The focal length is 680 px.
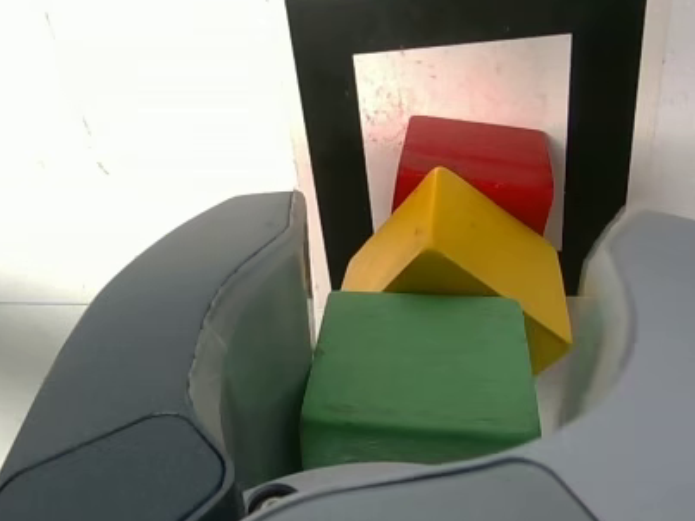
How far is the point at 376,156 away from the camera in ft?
0.72

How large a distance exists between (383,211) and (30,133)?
0.425 feet

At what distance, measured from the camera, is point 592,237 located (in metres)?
0.22

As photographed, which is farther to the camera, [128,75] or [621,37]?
[128,75]

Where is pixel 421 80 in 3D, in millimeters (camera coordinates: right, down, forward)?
(22, -54, 203)

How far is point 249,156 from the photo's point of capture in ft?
0.74

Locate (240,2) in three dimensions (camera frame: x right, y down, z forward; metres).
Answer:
(-0.032, -0.077, 0.198)

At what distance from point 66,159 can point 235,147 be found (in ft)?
0.21

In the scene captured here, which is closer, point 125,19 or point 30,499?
point 30,499

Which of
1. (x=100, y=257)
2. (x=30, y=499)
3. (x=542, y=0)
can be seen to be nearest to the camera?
(x=30, y=499)

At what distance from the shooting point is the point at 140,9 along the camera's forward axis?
0.20 m

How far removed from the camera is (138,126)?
0.740 ft

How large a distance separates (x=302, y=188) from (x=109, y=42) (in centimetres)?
7.8

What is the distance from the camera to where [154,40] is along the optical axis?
0.684 ft

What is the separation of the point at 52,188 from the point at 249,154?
0.08 metres

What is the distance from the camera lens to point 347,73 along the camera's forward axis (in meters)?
0.21

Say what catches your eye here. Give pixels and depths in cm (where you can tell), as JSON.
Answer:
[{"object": "lowest cube", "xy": [480, 168], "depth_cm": 18.2}, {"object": "top cube", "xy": [419, 378]}]

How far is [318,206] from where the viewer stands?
0.761 feet
